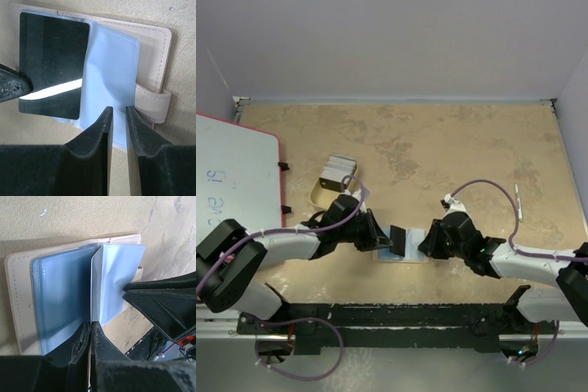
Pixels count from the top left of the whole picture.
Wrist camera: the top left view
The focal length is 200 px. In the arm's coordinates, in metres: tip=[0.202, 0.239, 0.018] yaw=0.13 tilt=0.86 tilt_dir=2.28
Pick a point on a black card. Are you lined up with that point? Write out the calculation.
Black card: at (55, 64)
Where the gripper would land, going straight down: (123, 108)
Gap right in the picture ≈ -0.066 m
Gap up in the picture ≈ 0.033 m
Picture right, in the arm's axes = (cos(yaw), sin(yaw)) = (cos(0.13), sin(0.13)) = (0.992, 0.130)
Picture up, in the arm's axes = (-sin(yaw), cos(yaw)) = (-0.130, 0.992)
Move = gap right × picture right + gap up × picture up = -0.066 × (0.992, 0.130) + 0.033 × (-0.130, 0.992) = (-0.070, 0.024) m
Goal = tip + move = (0.202, 0.239) + (-0.070, 0.024) = (0.132, 0.263) m
Length of the move = √((-0.070)² + 0.024²) = 0.074 m
Lined up (within 0.02 m)? 0.074 ≥ 0.02, so no
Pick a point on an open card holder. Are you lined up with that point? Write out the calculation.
Open card holder: at (152, 46)
Where the gripper would land, going straight down: (123, 108)
Gap right in the picture ≈ 0.021 m
Gap up in the picture ≈ 0.048 m
Picture right, in the arm's axes = (cos(yaw), sin(yaw)) = (cos(0.13), sin(0.13)) = (0.992, 0.130)
Picture up, in the arm's axes = (-sin(yaw), cos(yaw)) = (-0.130, 0.992)
Move = gap right × picture right + gap up × picture up = 0.021 × (0.992, 0.130) + 0.048 × (-0.130, 0.992) = (0.015, 0.050) m
Goal = tip + move = (0.202, 0.239) + (0.015, 0.050) = (0.217, 0.289) m
Length of the move = √(0.015² + 0.050²) = 0.052 m
Lined up (within 0.02 m)? 0.052 ≥ 0.02, so no
